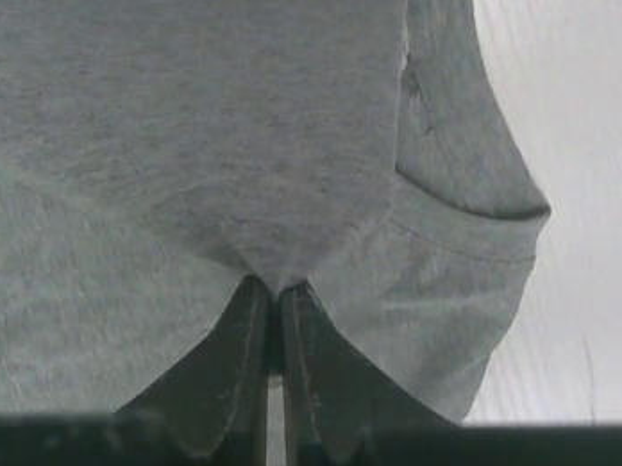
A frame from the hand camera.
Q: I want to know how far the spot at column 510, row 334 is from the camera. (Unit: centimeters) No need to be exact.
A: Approximately 30 cm.
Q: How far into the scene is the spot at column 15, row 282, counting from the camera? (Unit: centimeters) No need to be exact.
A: Approximately 30 cm.
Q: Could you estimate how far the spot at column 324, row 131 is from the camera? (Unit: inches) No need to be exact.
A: Approximately 10 in.
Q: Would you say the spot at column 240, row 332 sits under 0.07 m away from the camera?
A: No.
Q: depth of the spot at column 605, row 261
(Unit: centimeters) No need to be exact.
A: Approximately 29 cm.
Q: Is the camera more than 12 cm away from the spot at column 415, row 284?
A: Yes.
